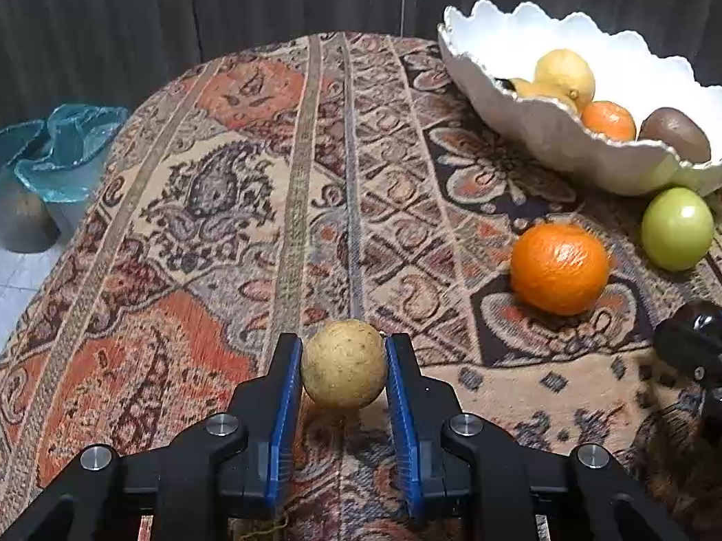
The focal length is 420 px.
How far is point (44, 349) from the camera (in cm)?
15.9
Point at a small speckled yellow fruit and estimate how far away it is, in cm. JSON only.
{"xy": [344, 363], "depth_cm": 10.5}
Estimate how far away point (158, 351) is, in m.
0.165
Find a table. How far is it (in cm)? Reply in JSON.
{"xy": [225, 198], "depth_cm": 23.5}
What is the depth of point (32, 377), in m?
0.148
